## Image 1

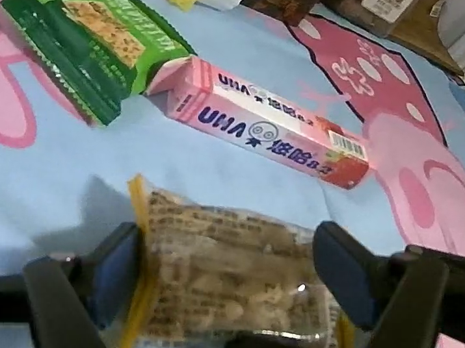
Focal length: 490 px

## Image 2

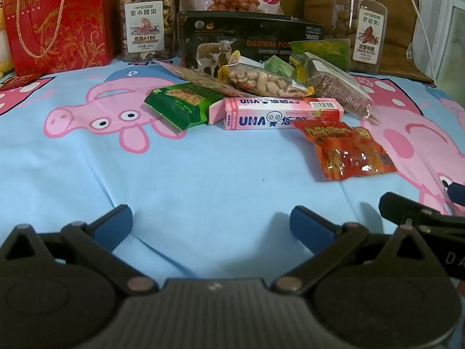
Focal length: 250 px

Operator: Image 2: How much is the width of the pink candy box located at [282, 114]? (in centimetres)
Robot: 2.8
